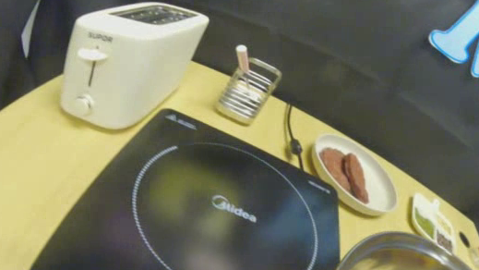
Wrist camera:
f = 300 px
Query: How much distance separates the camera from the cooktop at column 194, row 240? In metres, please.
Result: about 0.244 metres
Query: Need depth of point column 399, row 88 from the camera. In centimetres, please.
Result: about 66.7 centimetres
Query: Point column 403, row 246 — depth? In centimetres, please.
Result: about 19.2 centimetres
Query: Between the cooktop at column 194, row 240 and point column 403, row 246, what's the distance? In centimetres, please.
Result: about 18.0 centimetres
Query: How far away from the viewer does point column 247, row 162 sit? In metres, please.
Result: about 0.376 metres
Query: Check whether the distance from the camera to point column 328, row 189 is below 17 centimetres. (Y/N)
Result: N
